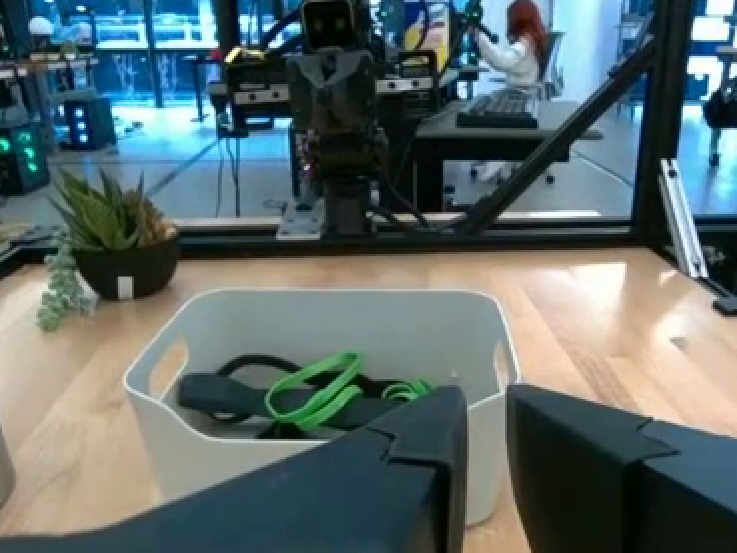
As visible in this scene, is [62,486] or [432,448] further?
[62,486]

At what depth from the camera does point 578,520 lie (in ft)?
0.241

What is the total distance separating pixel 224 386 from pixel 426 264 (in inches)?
14.41

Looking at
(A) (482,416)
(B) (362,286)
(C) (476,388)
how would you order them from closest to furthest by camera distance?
(A) (482,416), (C) (476,388), (B) (362,286)

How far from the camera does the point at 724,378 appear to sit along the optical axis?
0.457 metres

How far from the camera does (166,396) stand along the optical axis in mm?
367

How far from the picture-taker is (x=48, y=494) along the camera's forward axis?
371mm

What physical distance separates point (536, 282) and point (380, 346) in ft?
0.921

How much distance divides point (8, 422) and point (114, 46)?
4.398m

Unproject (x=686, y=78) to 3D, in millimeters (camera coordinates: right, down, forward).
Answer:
(350, -218, 690)

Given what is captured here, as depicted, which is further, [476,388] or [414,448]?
[476,388]

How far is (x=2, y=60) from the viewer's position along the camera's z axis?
4.073m

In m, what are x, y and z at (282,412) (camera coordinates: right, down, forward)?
(-0.050, 0.081, 0.386)

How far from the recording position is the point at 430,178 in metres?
1.290

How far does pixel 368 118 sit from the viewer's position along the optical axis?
56.9 centimetres

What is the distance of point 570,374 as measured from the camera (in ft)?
1.550

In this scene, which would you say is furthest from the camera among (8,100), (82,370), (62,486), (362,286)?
(8,100)

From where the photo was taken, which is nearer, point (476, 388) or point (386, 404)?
point (386, 404)

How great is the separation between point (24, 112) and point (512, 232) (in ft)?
13.918

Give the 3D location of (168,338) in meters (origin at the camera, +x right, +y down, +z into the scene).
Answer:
(-0.114, 0.036, 0.380)

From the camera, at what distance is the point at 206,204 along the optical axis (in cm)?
334.0

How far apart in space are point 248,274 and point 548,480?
0.633 m

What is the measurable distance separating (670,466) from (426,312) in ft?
1.194
